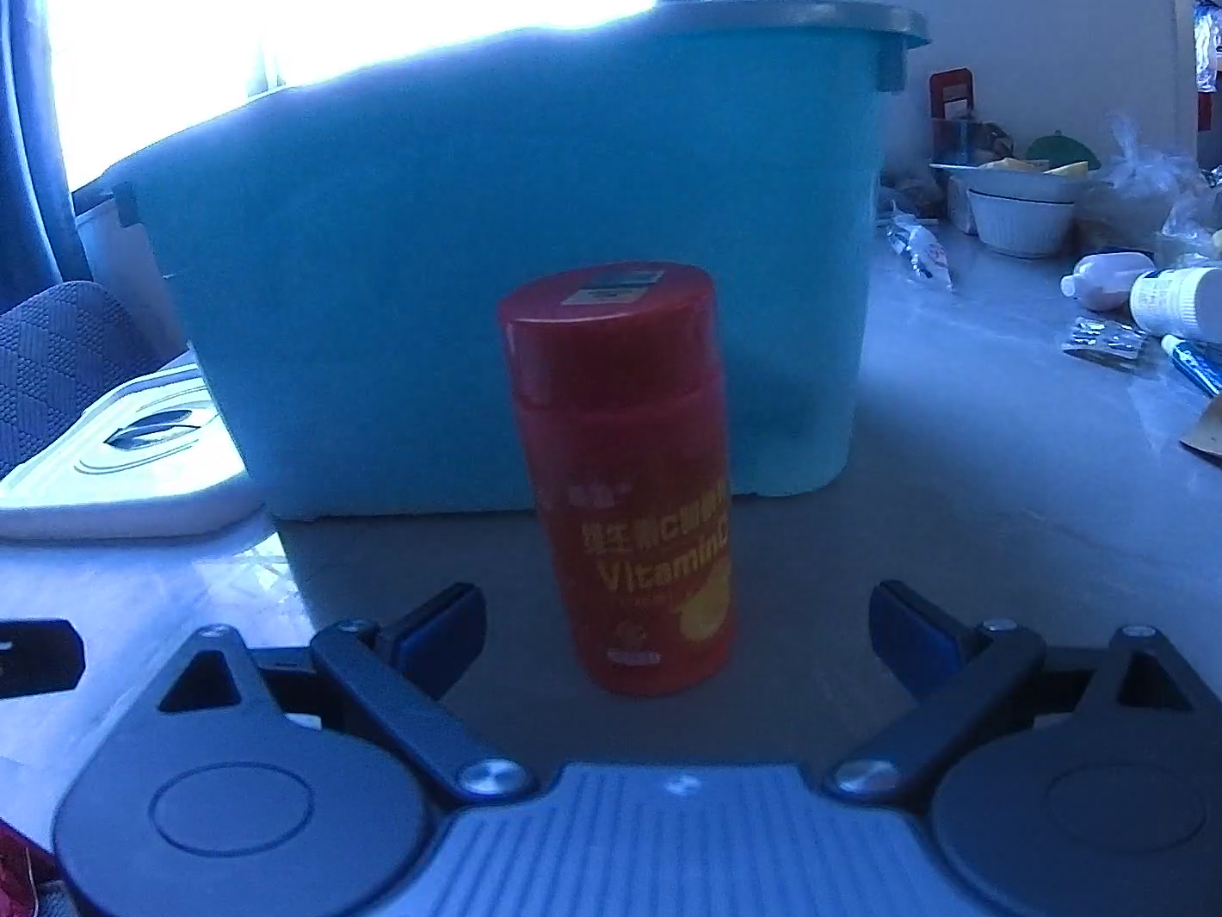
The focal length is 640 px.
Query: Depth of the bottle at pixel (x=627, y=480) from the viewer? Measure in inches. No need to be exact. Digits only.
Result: 5
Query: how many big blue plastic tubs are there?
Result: there's one big blue tub.
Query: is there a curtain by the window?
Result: yes, there's a blue-looking curtain on the left side.
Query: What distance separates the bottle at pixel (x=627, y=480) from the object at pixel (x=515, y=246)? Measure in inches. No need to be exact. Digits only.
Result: 4
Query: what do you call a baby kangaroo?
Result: a joey
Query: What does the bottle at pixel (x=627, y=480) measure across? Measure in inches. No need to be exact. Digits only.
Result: 2
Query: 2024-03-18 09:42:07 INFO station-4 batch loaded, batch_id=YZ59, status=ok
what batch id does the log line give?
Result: the batch id is YZ59.
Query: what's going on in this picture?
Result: a gripper is open in front of a red vitamin c bottle on a table, with a big blue plastic tub behind it and some clutter off to the right.
